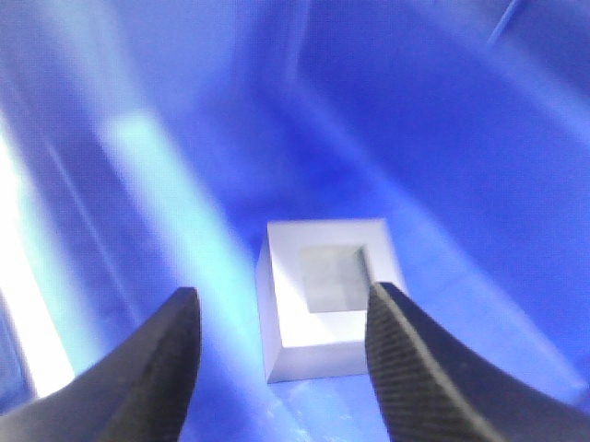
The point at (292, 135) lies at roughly 505 millimeters from the camera.
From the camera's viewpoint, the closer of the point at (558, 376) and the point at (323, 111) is the point at (558, 376).
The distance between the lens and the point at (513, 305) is 410 millimeters.
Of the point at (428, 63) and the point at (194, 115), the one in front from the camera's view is the point at (428, 63).
